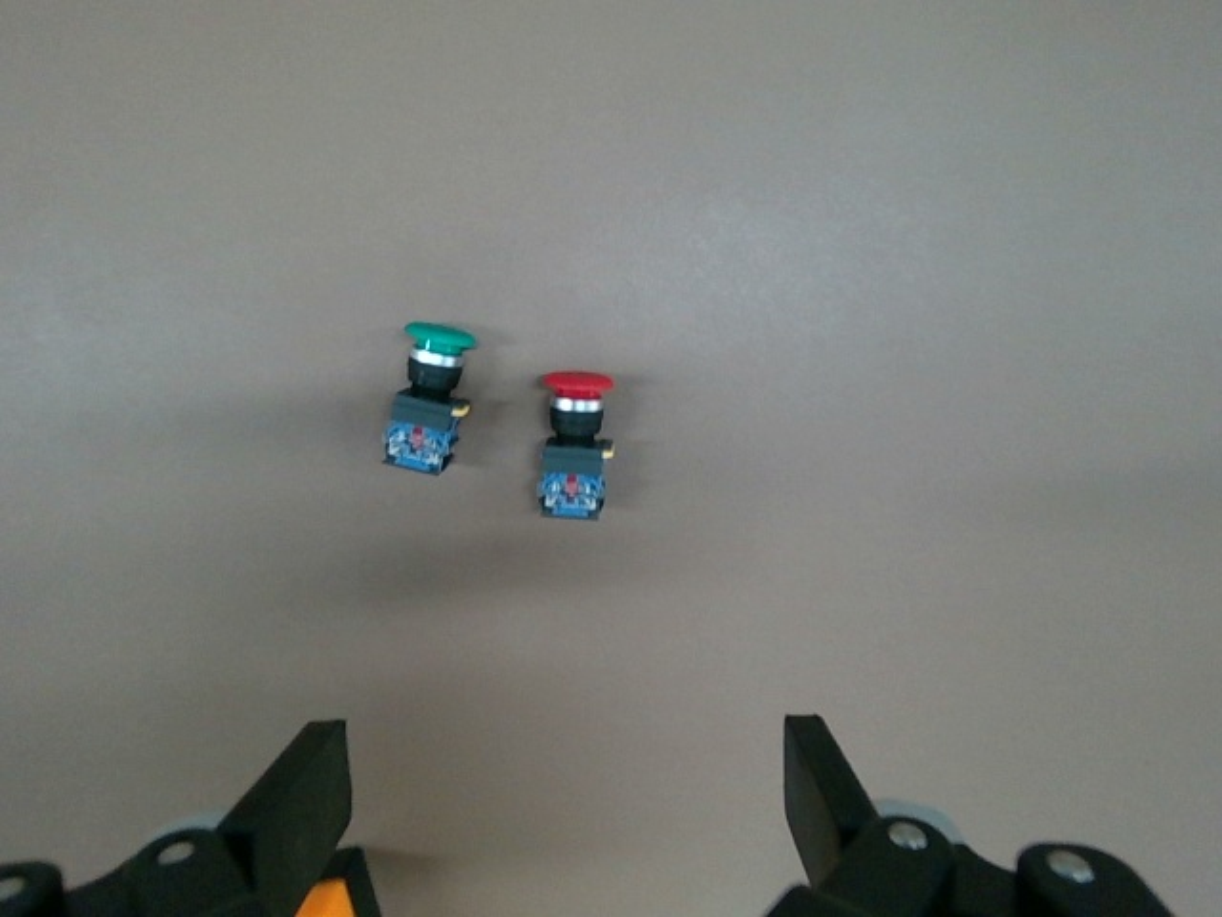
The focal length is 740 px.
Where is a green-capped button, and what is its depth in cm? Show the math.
Location: (440, 339)
Edge pixels: (408, 333), (475, 346)
Size in pixels = sqrt((475 - 408)^2 + (346 - 333)^2) = 68 px
Real size: about 3.5 cm
Distance = focal length * real size / size in pixels = 740 * 3.5 / 68 = 38.1 cm
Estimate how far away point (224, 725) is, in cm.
45.6
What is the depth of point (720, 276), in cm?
40.6
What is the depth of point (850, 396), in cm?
41.8
